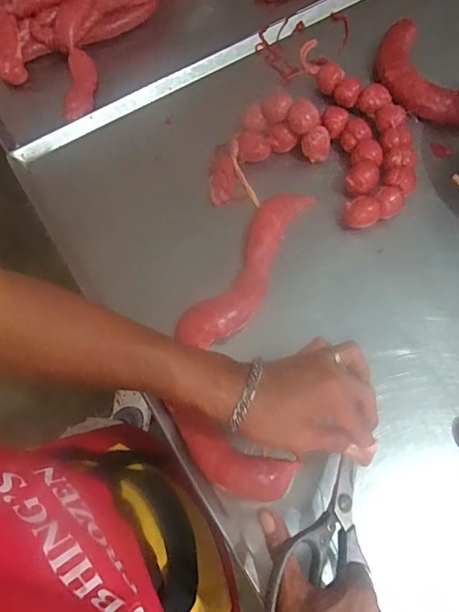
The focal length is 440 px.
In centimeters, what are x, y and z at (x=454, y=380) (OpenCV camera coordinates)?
(23.7, 7.8, 45.9)

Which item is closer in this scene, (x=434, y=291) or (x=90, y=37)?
(x=434, y=291)

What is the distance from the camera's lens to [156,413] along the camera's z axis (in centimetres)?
44.4

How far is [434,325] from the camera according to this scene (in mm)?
483

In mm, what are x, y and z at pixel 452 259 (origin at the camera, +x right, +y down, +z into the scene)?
(258, -54, 506)

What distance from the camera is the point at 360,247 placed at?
1.692ft

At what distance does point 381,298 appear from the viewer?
0.494m

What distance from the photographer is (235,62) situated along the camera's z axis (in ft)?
2.044

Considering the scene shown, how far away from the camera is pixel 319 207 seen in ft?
1.754

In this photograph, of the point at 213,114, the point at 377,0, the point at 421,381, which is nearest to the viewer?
the point at 421,381

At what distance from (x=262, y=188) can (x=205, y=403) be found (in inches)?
13.86

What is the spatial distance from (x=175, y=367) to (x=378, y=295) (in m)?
0.276

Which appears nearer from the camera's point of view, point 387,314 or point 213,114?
point 387,314

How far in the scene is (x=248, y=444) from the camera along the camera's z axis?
1.393 ft

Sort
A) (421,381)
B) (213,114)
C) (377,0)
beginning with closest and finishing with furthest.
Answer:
1. (421,381)
2. (213,114)
3. (377,0)

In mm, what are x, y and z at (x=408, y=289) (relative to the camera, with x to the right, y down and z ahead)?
(204, -18, 498)

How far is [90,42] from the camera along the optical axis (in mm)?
653

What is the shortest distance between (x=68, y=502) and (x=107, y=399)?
1.050 m

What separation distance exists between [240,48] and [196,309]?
1.324 feet

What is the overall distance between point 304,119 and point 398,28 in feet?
0.814

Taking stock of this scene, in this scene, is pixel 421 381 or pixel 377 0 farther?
pixel 377 0

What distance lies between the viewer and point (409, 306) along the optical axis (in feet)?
1.610

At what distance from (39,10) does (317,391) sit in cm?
65.8
